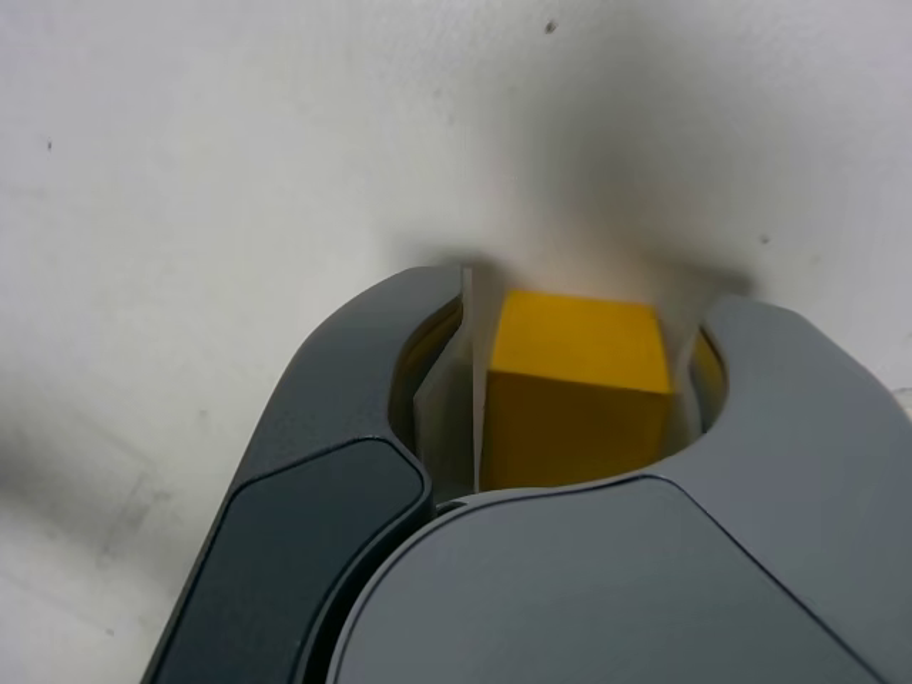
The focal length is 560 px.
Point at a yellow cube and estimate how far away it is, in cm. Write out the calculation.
Position in the image: (577, 406)
Endpoints: (488, 389), (670, 403)
Apparent size = √((670 - 488)² + (403 - 389)²) = 183 px
Physical size ≈ 3.7 cm
Depth = focal length · physical size / apparent size = 560 · 3.7 / 183 = 11.3 cm
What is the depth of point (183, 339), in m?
0.186
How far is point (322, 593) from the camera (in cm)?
6.0
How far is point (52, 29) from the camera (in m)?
0.139
